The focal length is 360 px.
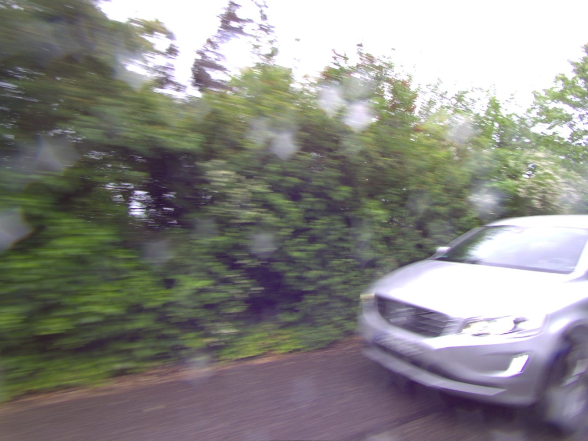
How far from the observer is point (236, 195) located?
426 cm

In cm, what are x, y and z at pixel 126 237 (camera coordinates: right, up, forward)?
(-184, -18, 403)

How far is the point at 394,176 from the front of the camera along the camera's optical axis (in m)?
5.64

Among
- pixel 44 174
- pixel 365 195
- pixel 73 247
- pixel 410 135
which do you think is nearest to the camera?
pixel 73 247

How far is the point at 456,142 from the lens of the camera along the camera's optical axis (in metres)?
7.47

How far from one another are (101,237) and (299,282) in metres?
2.34

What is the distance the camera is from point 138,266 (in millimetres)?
3939

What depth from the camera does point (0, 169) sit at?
3421 mm

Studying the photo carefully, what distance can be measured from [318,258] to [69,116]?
3.12 meters

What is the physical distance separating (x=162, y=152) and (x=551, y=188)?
5.69 metres

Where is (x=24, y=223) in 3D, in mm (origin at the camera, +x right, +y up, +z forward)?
(-2503, -26, 3407)

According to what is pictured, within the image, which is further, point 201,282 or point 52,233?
point 201,282

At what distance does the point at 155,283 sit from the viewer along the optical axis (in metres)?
3.91

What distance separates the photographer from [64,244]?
3.46m

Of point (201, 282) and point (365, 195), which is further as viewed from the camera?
point (365, 195)

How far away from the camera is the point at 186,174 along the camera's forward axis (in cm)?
506

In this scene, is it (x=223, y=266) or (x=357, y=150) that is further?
(x=357, y=150)

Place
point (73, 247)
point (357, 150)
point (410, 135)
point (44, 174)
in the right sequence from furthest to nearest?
point (410, 135)
point (357, 150)
point (44, 174)
point (73, 247)

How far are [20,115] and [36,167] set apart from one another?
46 cm

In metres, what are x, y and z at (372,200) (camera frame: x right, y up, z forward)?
(1.17, 0.28, 5.33)

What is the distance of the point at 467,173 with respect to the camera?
263 inches

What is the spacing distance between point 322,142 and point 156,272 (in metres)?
2.86

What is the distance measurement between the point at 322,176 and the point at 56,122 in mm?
2911
